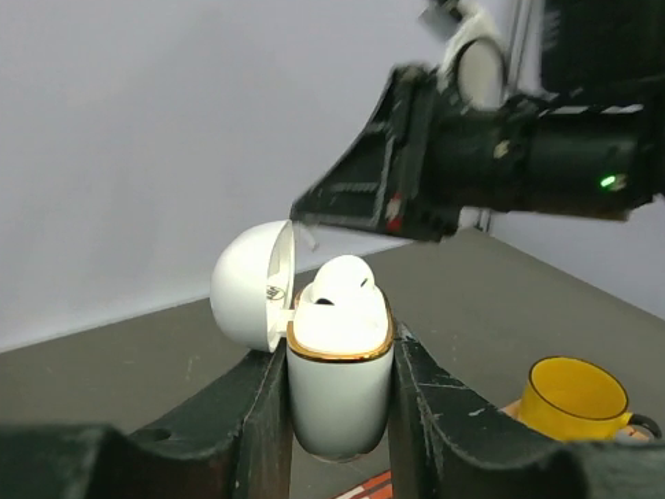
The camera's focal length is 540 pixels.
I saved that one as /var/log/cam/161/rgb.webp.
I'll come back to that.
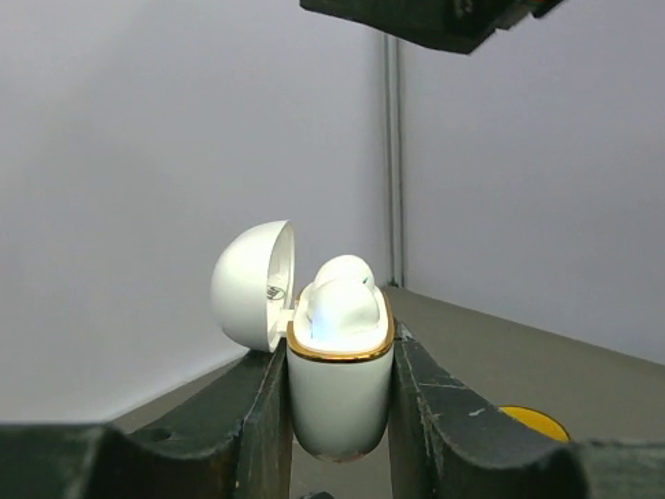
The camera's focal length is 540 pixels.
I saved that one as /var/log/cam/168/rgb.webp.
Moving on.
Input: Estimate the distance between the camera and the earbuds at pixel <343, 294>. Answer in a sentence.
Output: The distance between the camera and the earbuds at pixel <343, 294> comes out to 10.8 centimetres.
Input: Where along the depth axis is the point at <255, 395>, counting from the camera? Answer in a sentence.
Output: The camera depth at the point at <255, 395> is 9.2 centimetres.
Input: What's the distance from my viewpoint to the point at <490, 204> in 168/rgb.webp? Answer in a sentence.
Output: The point at <490, 204> in 168/rgb.webp sits 91.2 centimetres from the camera.
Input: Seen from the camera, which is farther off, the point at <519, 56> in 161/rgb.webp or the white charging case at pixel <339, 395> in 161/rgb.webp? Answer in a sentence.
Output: For the point at <519, 56> in 161/rgb.webp versus the white charging case at pixel <339, 395> in 161/rgb.webp, the deeper object is the point at <519, 56> in 161/rgb.webp.
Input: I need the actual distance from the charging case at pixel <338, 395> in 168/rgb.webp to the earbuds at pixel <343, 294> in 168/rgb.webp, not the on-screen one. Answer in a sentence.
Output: The real-world distance between the charging case at pixel <338, 395> in 168/rgb.webp and the earbuds at pixel <343, 294> in 168/rgb.webp is approximately 2.0 centimetres.
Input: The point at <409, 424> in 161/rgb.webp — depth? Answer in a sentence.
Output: The point at <409, 424> in 161/rgb.webp appears at a camera distance of 8.9 centimetres.
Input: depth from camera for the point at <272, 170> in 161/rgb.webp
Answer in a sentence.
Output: The camera sees the point at <272, 170> in 161/rgb.webp at a depth of 79.0 centimetres.
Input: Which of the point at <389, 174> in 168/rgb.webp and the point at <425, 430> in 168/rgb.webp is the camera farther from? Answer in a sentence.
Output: Comparing the point at <389, 174> in 168/rgb.webp with the point at <425, 430> in 168/rgb.webp, the object at greater depth is the point at <389, 174> in 168/rgb.webp.
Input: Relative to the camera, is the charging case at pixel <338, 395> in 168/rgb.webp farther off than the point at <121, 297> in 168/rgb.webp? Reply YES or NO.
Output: NO
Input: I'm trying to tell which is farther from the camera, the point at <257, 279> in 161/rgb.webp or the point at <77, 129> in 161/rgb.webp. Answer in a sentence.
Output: As for the point at <257, 279> in 161/rgb.webp and the point at <77, 129> in 161/rgb.webp, the farther away is the point at <77, 129> in 161/rgb.webp.
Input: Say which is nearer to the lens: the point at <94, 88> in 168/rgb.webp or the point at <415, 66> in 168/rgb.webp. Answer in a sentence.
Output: Comparing the point at <94, 88> in 168/rgb.webp with the point at <415, 66> in 168/rgb.webp, the nearer to the camera is the point at <94, 88> in 168/rgb.webp.
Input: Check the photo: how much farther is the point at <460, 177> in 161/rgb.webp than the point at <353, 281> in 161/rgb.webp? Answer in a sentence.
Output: The camera's distance to the point at <460, 177> in 161/rgb.webp is greater than its distance to the point at <353, 281> in 161/rgb.webp by 17.4 centimetres.
